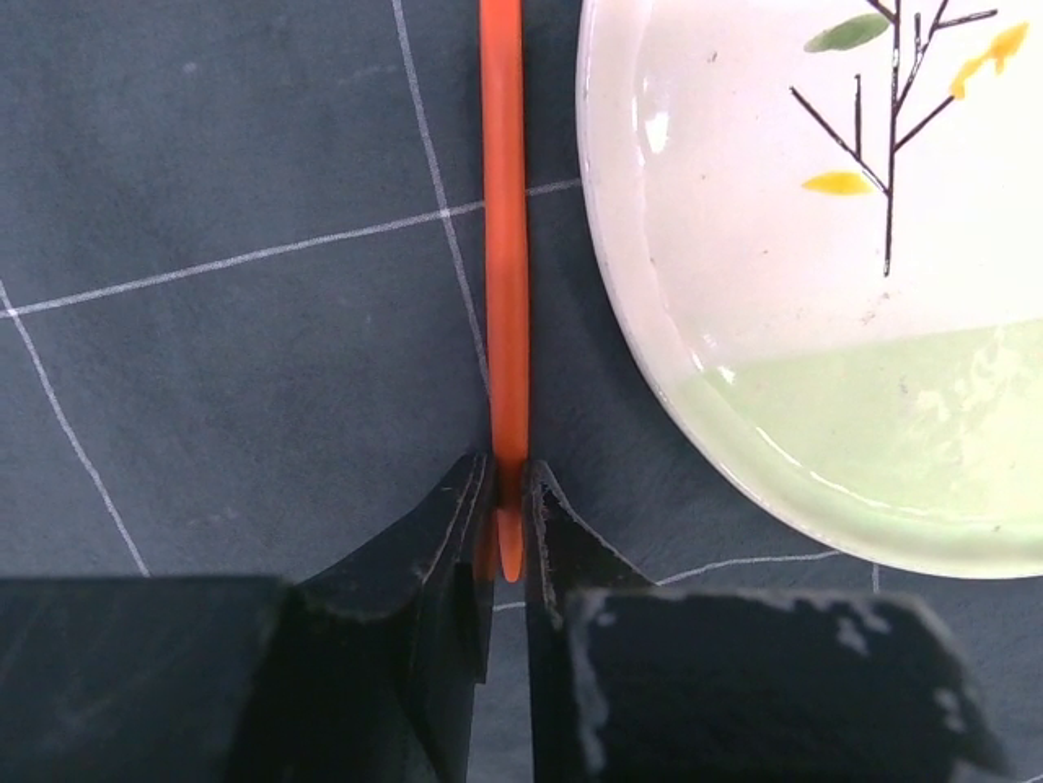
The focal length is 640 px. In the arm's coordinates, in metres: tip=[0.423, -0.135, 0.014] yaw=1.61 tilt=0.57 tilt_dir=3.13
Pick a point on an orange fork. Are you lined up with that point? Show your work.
Orange fork: at (497, 57)
Spot straight below the gripper: (508, 467)
Gap right in the picture ≈ -0.002 m
Gap up in the picture ≈ 0.084 m
Picture right, in the arm's axes = (cos(yaw), sin(yaw)) = (cos(1.61), sin(1.61)) = (-0.039, 0.999)
Picture up, in the arm's axes = (-sin(yaw), cos(yaw)) = (-0.999, -0.039)
Move = gap right × picture right + gap up × picture up = -0.002 × (-0.039, 0.999) + 0.084 × (-0.999, -0.039) = (-0.084, -0.005) m
Target = tip + move = (0.423, -0.135) + (-0.084, -0.005) = (0.339, -0.140) m
Distance to move = √((-0.084)² + (-0.005)²) = 0.084 m
Lined up (within 0.02 m)? 0.084 ≥ 0.02, so no
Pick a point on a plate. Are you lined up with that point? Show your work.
Plate: at (812, 212)
Spot straight below the gripper: (508, 467)
Gap right in the picture ≈ 0.060 m
Gap up in the picture ≈ 0.058 m
Picture right, in the arm's axes = (cos(yaw), sin(yaw)) = (cos(1.61), sin(1.61)) = (-0.039, 0.999)
Picture up, in the arm's axes = (-sin(yaw), cos(yaw)) = (-0.999, -0.039)
Move = gap right × picture right + gap up × picture up = 0.060 × (-0.039, 0.999) + 0.058 × (-0.999, -0.039) = (-0.060, 0.058) m
Target = tip + move = (0.423, -0.135) + (-0.060, 0.058) = (0.363, -0.077) m
Distance to move = √((-0.060)² + 0.058²) = 0.083 m
Lined up (within 0.02 m)? 0.083 ≥ 0.02, so no
